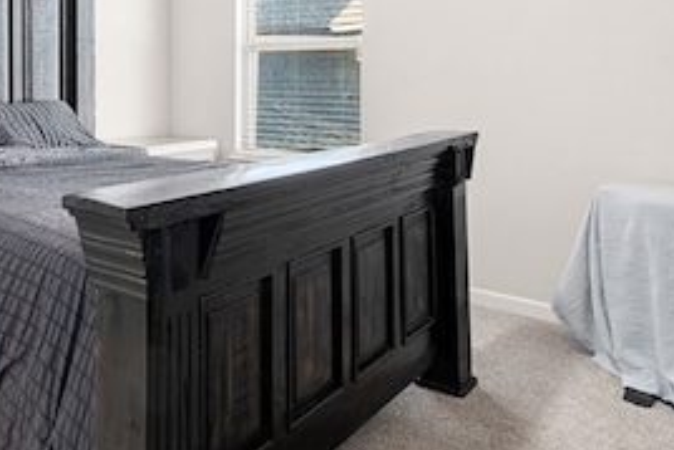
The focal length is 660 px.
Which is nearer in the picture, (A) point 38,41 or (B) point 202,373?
(B) point 202,373

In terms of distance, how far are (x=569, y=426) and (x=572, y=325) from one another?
67 cm

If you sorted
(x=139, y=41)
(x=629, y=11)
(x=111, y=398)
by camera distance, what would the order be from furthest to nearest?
(x=139, y=41)
(x=629, y=11)
(x=111, y=398)

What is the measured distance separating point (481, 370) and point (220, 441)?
64.2 inches

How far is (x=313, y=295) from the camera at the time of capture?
5.88 ft

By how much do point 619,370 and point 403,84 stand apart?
1627mm

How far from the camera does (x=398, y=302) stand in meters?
2.28

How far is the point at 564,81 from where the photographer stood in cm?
336

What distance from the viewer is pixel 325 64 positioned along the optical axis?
4.03 metres

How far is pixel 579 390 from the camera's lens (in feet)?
9.27

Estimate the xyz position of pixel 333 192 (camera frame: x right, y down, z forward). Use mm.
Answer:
(-23, -91, 1780)

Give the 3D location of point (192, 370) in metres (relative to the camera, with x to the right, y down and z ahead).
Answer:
(-0.29, 0.28, 1.32)

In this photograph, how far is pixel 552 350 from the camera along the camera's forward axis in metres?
3.18

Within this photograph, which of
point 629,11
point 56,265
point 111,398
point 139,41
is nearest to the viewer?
point 111,398

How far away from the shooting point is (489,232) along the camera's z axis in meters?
3.67

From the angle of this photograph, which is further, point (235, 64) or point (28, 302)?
point (235, 64)

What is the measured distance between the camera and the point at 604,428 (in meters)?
2.57

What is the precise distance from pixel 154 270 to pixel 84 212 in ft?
0.54

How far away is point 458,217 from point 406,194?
1.17 ft

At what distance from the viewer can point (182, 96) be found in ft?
14.7

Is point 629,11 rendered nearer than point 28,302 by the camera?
No

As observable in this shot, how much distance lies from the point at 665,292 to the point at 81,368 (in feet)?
7.33

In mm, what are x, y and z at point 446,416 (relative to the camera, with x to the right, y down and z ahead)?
(320, 613, 2519)
